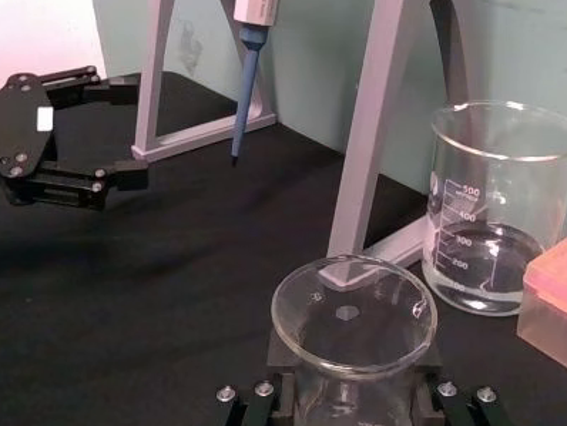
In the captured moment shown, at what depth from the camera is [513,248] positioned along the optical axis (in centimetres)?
33.3

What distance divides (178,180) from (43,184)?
214 mm

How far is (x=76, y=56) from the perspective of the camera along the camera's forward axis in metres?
1.03

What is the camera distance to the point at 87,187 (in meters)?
0.32

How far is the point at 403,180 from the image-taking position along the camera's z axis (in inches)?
20.21

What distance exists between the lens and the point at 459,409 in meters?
0.14

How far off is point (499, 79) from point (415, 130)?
0.10 meters

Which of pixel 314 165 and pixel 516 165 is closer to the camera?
pixel 516 165

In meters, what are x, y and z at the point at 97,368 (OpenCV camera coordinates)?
(-0.106, 0.089, 0.338)

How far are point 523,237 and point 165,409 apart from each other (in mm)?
225

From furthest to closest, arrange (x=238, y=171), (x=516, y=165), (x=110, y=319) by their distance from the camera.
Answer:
(x=238, y=171)
(x=110, y=319)
(x=516, y=165)

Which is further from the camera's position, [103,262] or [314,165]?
[314,165]

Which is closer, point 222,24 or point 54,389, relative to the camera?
point 54,389

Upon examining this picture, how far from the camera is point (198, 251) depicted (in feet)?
1.42

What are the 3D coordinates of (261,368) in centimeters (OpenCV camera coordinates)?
(-1.2, 8.9, 33.3)

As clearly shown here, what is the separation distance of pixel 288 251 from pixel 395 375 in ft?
0.94

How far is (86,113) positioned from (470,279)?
1.670ft

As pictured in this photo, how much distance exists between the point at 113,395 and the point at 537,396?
0.23m

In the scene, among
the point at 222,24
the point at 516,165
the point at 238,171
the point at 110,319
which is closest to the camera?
the point at 516,165

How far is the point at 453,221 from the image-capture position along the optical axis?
1.115 ft

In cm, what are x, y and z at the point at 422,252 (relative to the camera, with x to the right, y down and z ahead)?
(10.1, 2.9, 40.6)

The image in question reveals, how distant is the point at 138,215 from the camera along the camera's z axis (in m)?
0.48

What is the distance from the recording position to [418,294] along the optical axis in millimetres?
157
